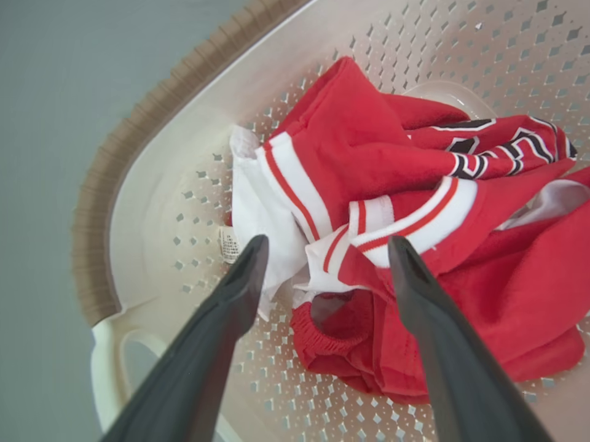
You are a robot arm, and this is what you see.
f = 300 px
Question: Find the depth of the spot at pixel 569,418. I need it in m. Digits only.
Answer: 0.119

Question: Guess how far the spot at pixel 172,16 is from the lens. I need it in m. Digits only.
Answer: 0.306

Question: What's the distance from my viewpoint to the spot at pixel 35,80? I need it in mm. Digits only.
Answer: 318

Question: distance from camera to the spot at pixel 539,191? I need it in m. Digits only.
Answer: 0.151

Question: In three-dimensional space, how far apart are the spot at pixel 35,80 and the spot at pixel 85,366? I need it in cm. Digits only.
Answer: 28.3

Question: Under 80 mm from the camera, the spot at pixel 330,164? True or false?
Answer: False

